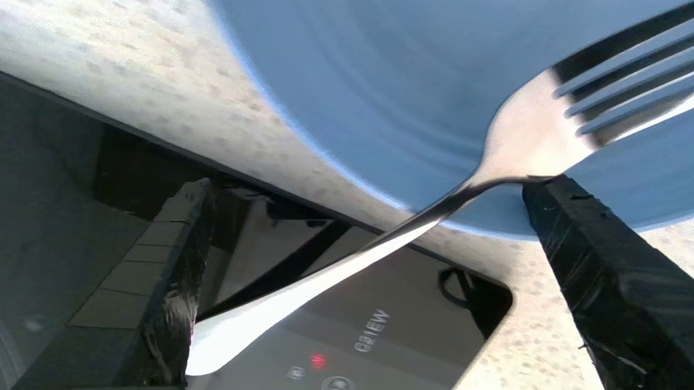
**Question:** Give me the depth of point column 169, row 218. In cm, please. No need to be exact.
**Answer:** 10

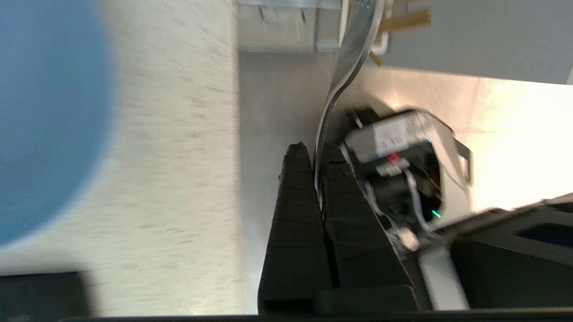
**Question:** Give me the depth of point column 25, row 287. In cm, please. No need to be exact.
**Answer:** 19

